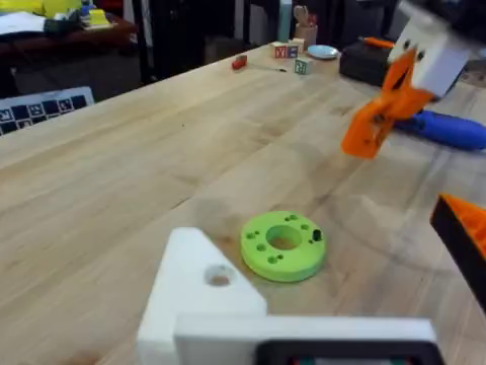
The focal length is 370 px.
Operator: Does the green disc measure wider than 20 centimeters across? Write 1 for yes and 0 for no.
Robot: 0
